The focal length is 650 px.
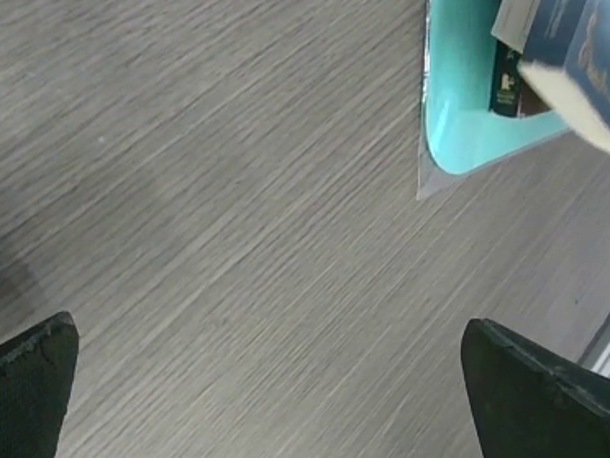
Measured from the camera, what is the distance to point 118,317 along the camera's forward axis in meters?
0.171

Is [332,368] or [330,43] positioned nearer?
[330,43]

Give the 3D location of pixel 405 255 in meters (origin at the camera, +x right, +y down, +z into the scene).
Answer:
(0.041, 0.011, 0.265)

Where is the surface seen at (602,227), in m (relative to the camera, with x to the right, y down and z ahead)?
(0.197, -0.001, 0.431)

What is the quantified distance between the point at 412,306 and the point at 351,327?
0.134 feet

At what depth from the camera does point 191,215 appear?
18.0 centimetres

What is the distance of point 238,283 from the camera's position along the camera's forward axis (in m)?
0.200

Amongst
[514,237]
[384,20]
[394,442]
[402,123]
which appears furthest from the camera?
[514,237]

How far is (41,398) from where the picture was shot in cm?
12.1

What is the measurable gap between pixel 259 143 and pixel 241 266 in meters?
0.038

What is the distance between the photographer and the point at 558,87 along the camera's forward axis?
0.232m

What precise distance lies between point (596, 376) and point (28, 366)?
9.7cm

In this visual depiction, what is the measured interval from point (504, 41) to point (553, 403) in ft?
0.575

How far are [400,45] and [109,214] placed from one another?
0.122 m

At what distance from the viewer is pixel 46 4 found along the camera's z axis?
0.136m

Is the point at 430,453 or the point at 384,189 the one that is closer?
the point at 384,189

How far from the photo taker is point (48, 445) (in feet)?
0.407

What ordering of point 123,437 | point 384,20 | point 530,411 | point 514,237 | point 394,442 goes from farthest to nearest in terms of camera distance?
1. point 514,237
2. point 394,442
3. point 384,20
4. point 123,437
5. point 530,411

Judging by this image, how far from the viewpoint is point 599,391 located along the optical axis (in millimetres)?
94

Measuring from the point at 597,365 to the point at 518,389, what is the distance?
0.442 metres

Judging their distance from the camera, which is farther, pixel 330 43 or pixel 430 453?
pixel 430 453

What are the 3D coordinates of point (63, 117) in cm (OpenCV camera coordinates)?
(-5.5, -2.5, 14.6)

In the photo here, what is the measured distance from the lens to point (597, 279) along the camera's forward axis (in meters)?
0.452
